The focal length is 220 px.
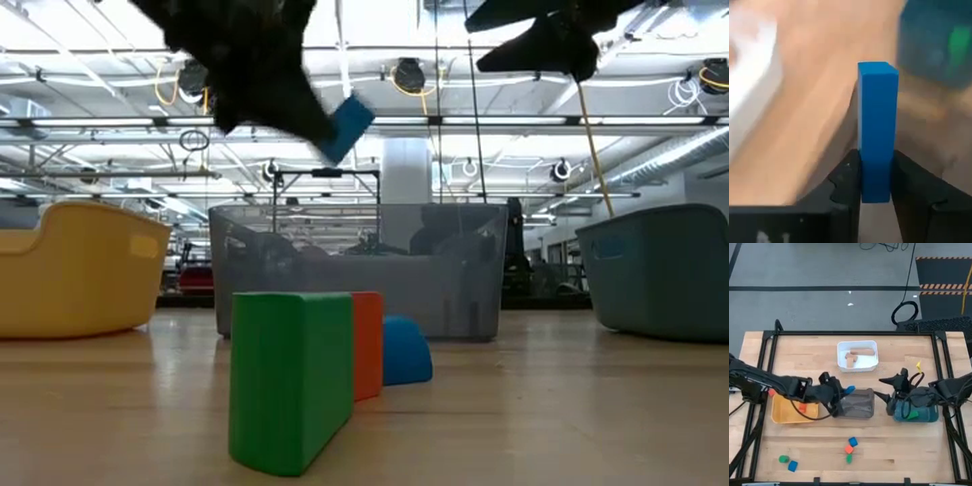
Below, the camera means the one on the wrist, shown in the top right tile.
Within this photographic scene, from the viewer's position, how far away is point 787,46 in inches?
14.48

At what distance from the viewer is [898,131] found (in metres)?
0.29

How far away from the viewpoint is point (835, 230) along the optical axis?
40 millimetres

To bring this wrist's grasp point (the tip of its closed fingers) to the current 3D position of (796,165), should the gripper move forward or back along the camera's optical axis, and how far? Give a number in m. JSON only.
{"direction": "forward", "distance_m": 0.151}

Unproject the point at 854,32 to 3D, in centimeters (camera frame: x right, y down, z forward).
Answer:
(0.7, -16.1, 39.4)

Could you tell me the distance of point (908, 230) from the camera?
0.07 meters

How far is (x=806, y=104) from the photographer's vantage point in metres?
0.31

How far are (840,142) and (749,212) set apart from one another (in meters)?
0.24

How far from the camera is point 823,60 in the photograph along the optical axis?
354 mm

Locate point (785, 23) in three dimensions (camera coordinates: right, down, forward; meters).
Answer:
(-0.117, -0.177, 0.398)

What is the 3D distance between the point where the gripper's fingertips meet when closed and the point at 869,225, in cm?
14.9

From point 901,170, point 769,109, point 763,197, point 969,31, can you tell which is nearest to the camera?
point 901,170

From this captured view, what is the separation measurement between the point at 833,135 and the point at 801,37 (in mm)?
199

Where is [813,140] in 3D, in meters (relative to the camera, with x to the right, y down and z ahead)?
(-0.048, 0.025, 0.279)

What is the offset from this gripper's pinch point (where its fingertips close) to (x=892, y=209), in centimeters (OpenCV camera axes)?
(3.5, 7.7, 12.9)

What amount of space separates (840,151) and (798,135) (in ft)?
0.19

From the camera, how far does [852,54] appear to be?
1.196 ft

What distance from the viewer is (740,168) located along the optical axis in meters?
0.26

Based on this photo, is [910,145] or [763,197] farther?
[910,145]

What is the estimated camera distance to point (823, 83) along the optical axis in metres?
0.33

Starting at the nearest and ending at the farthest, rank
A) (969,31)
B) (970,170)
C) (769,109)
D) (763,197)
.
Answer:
(763,197), (970,170), (769,109), (969,31)

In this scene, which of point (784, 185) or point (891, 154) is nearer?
point (891, 154)

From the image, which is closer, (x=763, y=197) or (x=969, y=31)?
(x=763, y=197)

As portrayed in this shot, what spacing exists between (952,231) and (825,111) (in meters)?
0.27

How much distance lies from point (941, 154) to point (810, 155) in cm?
16.6

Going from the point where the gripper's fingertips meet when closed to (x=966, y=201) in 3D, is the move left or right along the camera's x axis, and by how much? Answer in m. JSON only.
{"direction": "right", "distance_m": 0.020}
